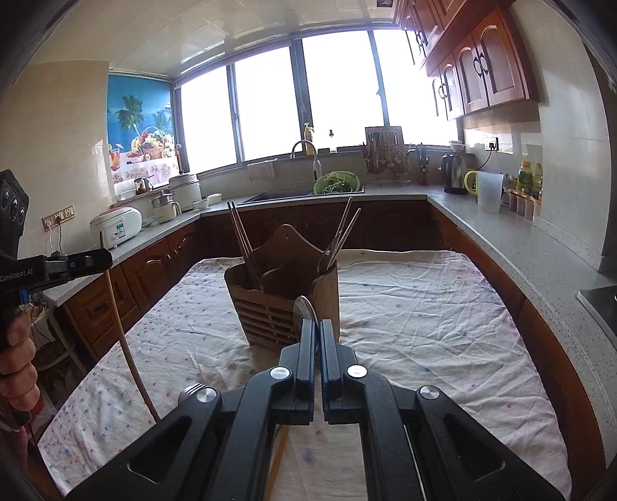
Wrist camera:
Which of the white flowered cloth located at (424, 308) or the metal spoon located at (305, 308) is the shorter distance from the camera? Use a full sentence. In the comparison between the white flowered cloth located at (424, 308) and the metal spoon located at (305, 308), the closer to the camera is the metal spoon.
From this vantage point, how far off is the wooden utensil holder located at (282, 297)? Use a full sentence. Seen from the camera, the wooden utensil holder located at (282, 297) lies at a depth of 29.0 centimetres.
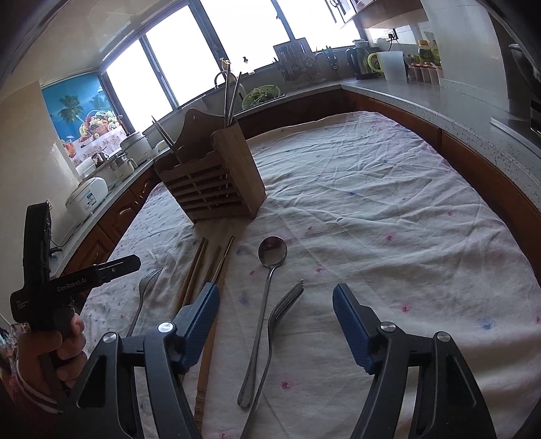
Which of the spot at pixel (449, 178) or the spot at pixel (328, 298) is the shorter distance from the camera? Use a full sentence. In the comparison between the spot at pixel (449, 178) and the spot at pixel (328, 298), the closer to the camera is the spot at pixel (328, 298).
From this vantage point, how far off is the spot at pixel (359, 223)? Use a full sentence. Seen from the camera, the spot at pixel (359, 223) lies at a depth of 22.3 centimetres.
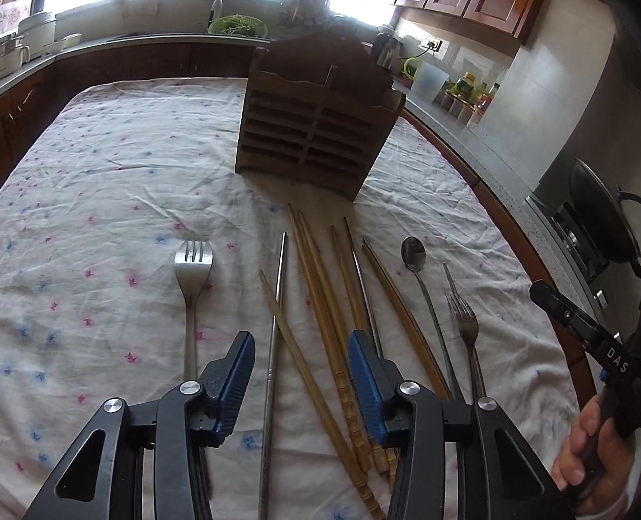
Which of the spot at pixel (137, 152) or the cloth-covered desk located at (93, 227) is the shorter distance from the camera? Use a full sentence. In the comparison between the spot at pixel (137, 152) and the cloth-covered desk located at (93, 227), the closer to the camera is the cloth-covered desk located at (93, 227).
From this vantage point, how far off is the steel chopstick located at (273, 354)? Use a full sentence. Seen from the camera, the steel chopstick located at (273, 354) lies at a depth of 16.6 centimetres.
